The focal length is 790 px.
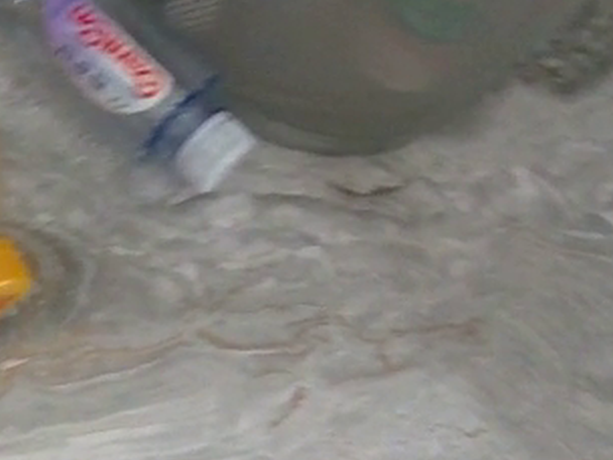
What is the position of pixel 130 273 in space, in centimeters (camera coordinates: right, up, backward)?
(-7.4, -1.8, -32.8)

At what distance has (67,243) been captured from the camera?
1.059 ft

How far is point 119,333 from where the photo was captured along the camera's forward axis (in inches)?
12.42

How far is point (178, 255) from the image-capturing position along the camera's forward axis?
341mm

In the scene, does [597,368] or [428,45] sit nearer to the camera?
[428,45]

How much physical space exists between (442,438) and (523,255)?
11.3 centimetres

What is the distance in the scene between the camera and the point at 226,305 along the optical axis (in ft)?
1.115

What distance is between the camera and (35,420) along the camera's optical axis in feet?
0.944

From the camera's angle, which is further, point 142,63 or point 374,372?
point 374,372

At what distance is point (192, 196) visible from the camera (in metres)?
0.356

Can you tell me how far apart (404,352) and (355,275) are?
4.2cm

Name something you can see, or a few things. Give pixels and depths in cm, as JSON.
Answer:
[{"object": "purple-label bottle", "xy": [117, 61], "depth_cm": 31.1}]

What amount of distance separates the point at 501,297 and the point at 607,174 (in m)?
0.119

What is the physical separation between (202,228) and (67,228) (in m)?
0.059

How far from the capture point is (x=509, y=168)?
1.440 feet

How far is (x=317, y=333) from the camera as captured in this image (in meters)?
0.351

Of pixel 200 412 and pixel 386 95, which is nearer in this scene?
pixel 200 412

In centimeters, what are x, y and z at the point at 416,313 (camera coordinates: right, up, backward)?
(5.1, -4.0, -37.6)
